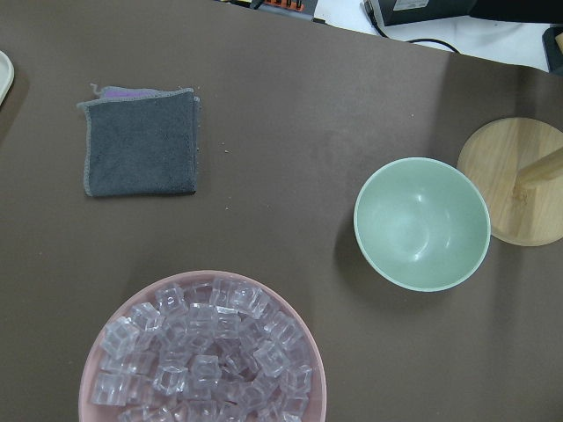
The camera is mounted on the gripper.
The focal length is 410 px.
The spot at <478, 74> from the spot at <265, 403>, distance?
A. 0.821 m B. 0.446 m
B
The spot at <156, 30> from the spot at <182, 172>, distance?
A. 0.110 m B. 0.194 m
B
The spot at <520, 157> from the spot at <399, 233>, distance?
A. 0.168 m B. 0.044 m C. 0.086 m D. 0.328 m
A
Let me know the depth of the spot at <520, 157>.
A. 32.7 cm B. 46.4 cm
B
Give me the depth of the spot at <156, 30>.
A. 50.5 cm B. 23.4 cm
A
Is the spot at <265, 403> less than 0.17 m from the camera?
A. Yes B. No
B
